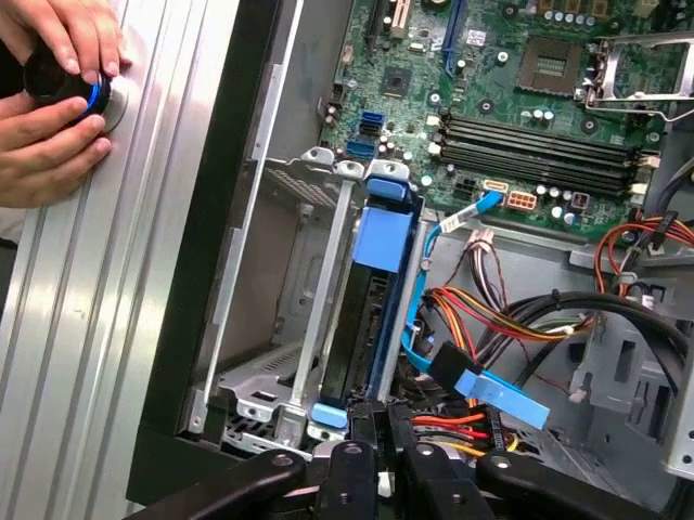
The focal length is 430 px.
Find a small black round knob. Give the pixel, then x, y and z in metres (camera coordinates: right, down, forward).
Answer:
(60, 79), at (-0.239, -0.155, 0.353)

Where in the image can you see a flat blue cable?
(488,384)

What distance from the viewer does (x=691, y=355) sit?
0.557 feet

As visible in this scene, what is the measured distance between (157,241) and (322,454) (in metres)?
0.322

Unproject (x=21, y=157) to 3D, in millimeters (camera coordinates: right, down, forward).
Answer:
(-267, -88, 347)

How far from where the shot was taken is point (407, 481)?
0.107 m

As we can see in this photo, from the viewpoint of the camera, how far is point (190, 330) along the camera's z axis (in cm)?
18.9

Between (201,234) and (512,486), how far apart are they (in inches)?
5.98

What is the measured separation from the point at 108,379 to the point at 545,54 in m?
0.457

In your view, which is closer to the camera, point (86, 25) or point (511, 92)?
point (511, 92)

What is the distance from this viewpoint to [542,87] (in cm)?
31.8

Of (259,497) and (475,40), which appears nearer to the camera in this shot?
(259,497)

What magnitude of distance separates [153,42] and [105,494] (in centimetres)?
41.7

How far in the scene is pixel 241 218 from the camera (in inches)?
7.61

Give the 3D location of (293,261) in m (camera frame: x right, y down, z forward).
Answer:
(-0.045, -0.003, 0.360)

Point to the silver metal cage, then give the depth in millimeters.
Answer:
[284, 326], 360 millimeters

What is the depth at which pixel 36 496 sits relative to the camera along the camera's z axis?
396 millimetres

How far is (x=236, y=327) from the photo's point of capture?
262 millimetres

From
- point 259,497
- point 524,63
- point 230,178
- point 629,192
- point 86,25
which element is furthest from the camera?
point 86,25

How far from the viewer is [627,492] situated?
24.9cm

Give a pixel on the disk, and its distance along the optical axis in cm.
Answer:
[363,326], 19.8 cm
